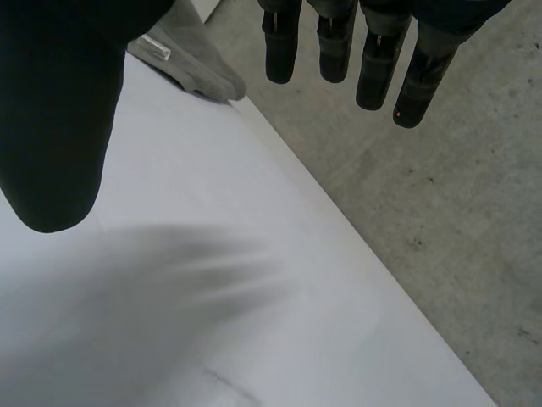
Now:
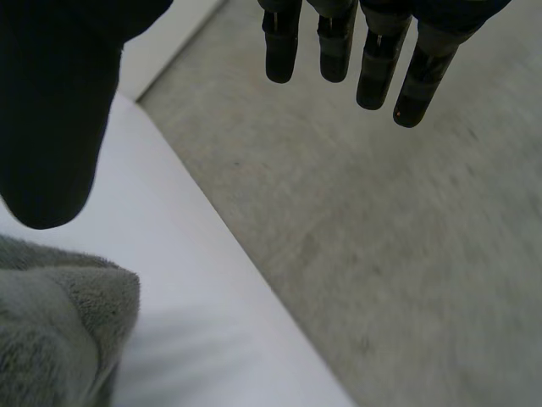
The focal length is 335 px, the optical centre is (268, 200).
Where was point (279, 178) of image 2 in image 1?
[338, 101]
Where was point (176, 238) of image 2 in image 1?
[257, 148]
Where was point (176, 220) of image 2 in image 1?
[253, 134]
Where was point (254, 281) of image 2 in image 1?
[318, 191]
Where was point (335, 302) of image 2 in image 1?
[391, 209]
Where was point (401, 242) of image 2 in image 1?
[456, 153]
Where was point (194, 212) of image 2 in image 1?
[263, 132]
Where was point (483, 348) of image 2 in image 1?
[527, 241]
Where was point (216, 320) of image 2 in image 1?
[298, 209]
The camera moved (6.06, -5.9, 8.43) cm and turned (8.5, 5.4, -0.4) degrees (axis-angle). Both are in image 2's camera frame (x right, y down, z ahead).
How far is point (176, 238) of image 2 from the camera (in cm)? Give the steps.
Match in image 1: (257, 148)
Lens distortion: small
With the camera's turn undone = (257, 148) rotated by (-8.5, -5.4, 0.4) degrees = (226, 198)
Shift in x = 226 − 176 = 50 px
Pixels from centre = 226 − 268 = -42 px
Depth = (focal length × move right − pixels from centre × move ahead) ÷ shift = (335 × 6.06 − (-42) × 8.43) ÷ 50 = (2030.1 − (-354.06)) ÷ 50 = 2384.16 ÷ 50 = 47.7 cm
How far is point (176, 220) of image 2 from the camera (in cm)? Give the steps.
Match in image 1: (253, 134)
Lens distortion: small
With the camera's turn undone = (253, 134) rotated by (-8.5, -5.4, 0.4) degrees = (222, 184)
Shift in x = 222 − 176 = 46 px
Pixels from centre = 222 − 268 = -46 px
Depth = (focal length × move right − pixels from centre × move ahead) ÷ shift = (335 × 6.06 − (-46) × 8.43) ÷ 46 = (2030.1 − (-387.78)) ÷ 46 = 2417.88 ÷ 46 = 52.6 cm
